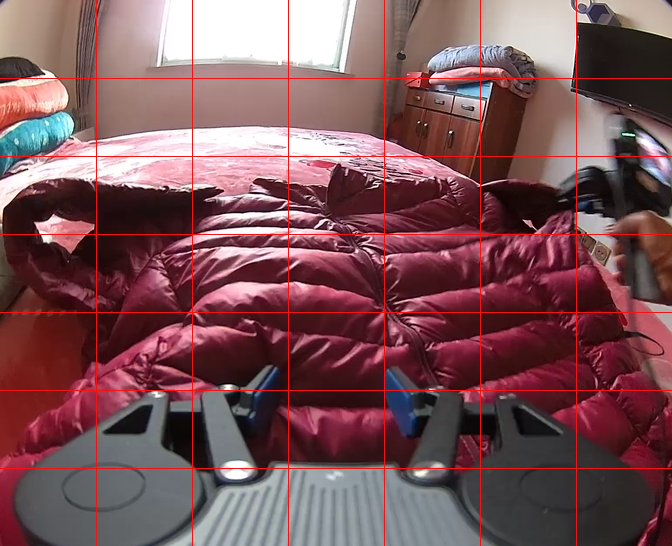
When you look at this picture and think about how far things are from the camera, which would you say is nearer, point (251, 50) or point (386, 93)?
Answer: Point (251, 50), it seems.
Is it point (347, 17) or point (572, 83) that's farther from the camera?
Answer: Point (347, 17) lies farther out.
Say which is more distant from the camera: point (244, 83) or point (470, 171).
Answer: Point (244, 83) is farther.
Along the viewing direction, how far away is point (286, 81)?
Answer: About 6.4 feet.
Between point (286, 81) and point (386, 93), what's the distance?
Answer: Best guess: 2.4 feet.
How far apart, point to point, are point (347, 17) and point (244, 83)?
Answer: ~2.9 feet
